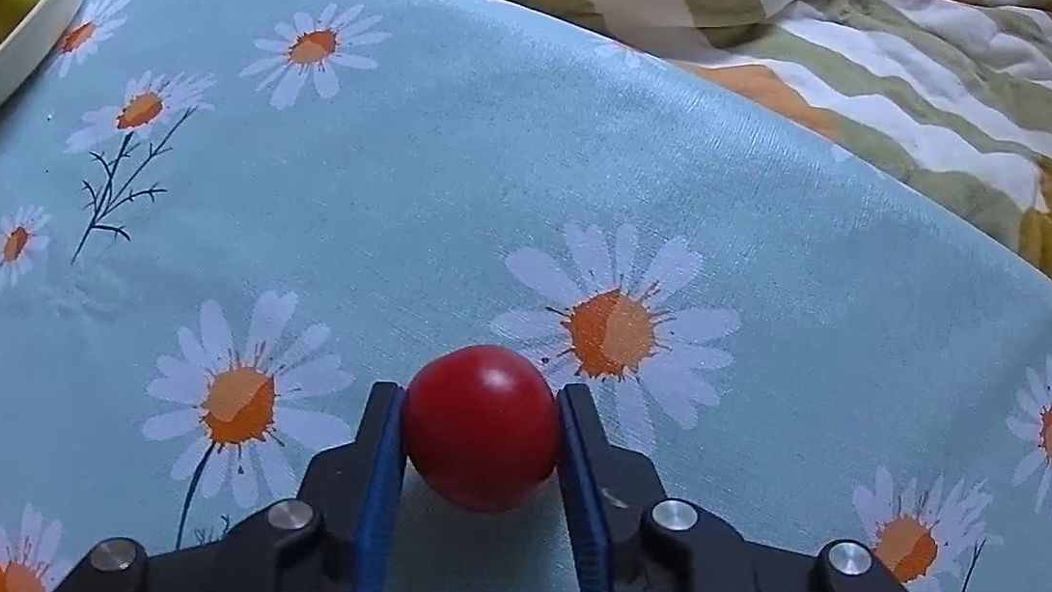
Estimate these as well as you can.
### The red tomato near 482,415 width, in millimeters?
About 30 millimeters across.

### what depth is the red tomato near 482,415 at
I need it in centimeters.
About 11 centimeters.

